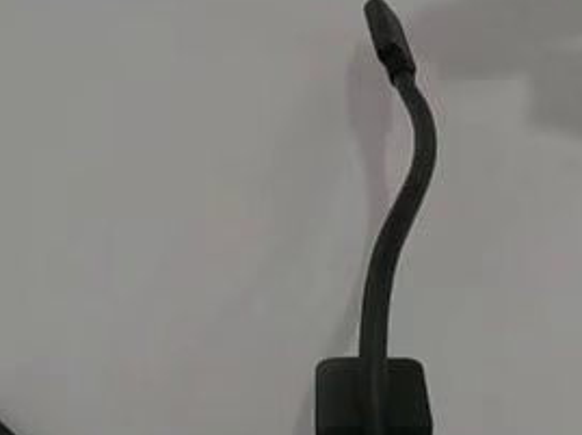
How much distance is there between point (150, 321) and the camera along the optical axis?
26.3 centimetres

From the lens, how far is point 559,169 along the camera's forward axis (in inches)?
10.02

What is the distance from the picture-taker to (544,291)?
23.7cm

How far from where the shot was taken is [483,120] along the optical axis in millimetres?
268

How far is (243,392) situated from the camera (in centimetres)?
24.4
